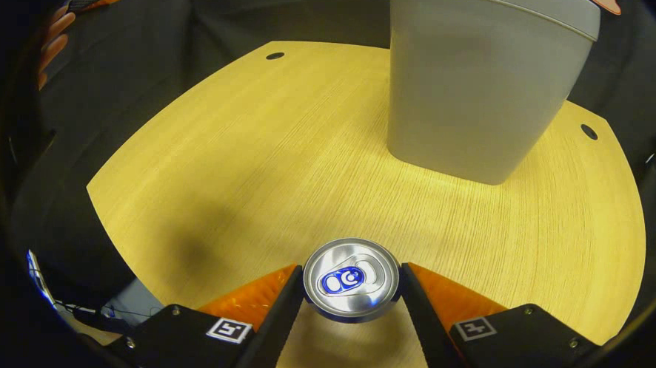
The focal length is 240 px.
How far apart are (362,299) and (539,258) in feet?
0.80

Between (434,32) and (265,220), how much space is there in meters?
0.27

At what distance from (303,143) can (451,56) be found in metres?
0.24

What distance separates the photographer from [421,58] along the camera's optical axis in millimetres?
163

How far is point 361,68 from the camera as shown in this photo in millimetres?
457

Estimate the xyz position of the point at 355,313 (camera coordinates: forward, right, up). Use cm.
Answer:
(11.4, 1.3, -8.3)

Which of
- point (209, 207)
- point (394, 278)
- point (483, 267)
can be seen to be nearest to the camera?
point (394, 278)

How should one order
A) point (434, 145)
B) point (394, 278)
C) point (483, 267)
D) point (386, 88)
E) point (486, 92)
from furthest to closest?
1. point (386, 88)
2. point (434, 145)
3. point (483, 267)
4. point (486, 92)
5. point (394, 278)

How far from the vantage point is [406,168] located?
0.29 m

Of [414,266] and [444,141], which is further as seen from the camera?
[444,141]

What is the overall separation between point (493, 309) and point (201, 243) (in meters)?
0.29

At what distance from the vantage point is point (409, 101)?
212 mm

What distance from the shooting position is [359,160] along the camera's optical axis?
0.31 m

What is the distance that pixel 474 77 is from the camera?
0.508 ft

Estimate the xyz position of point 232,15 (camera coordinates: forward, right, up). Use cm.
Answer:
(56.8, -35.4, 64.5)

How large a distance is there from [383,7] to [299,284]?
643 mm

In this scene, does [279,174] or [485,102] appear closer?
[485,102]

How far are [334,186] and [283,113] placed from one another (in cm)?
19.1

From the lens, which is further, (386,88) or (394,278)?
(386,88)

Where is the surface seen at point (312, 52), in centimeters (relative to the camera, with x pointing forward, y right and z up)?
(54.1, -4.9, 39.5)

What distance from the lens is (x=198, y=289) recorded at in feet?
0.71

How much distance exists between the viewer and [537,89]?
4.93 inches

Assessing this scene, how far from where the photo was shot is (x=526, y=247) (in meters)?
0.20
